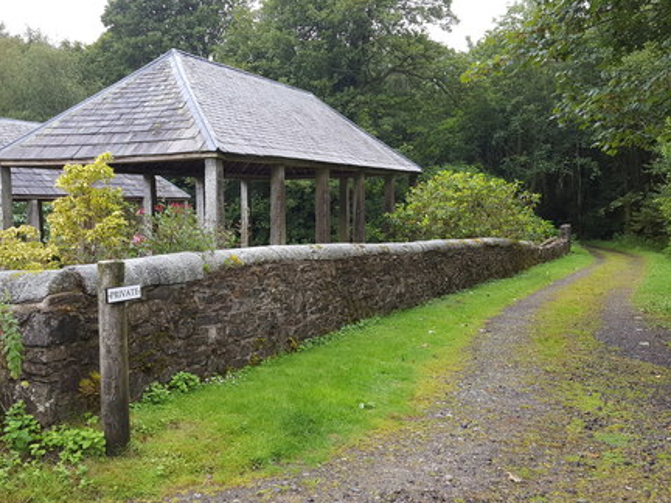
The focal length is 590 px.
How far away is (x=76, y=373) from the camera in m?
4.45

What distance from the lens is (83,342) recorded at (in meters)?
4.48

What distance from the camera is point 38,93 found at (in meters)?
32.6

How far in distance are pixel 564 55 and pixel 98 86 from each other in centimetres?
3463

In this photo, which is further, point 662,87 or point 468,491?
point 662,87

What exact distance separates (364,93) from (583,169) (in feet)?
51.6

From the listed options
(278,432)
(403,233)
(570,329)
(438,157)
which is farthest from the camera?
(438,157)

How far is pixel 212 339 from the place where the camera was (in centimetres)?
580

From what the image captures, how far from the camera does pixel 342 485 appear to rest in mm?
3864

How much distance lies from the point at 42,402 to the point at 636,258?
82.7ft

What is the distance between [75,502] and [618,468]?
140 inches

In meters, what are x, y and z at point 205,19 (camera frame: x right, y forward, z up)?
(-8.39, 37.82, 15.00)

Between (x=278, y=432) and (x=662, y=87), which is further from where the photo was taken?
(x=662, y=87)

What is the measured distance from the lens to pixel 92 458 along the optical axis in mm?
4007

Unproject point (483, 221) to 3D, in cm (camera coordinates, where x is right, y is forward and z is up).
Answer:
(424, 1712, 87)

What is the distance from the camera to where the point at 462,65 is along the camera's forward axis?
2874cm

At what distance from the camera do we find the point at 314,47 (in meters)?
27.9

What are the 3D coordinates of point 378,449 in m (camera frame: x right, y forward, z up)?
(0.32, 4.47, -1.48)

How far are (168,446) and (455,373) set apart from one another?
138 inches

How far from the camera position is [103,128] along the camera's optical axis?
11.0 m

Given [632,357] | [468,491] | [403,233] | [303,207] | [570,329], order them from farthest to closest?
[303,207] → [403,233] → [570,329] → [632,357] → [468,491]

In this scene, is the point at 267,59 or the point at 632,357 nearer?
the point at 632,357

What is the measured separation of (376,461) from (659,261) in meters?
21.8
